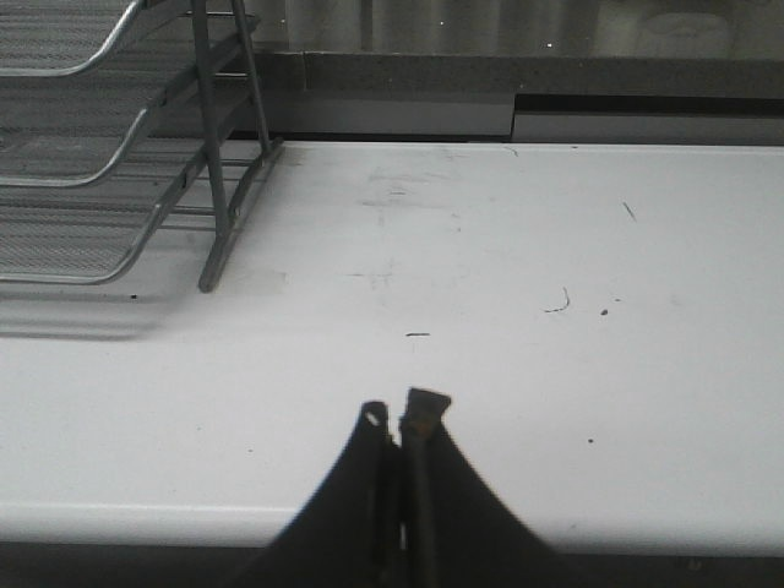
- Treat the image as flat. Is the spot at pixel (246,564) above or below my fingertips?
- Below
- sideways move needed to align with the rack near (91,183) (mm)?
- Left: 171 mm
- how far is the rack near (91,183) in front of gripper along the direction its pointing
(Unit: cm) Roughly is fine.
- 24 cm
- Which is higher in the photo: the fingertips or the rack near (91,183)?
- The rack near (91,183)
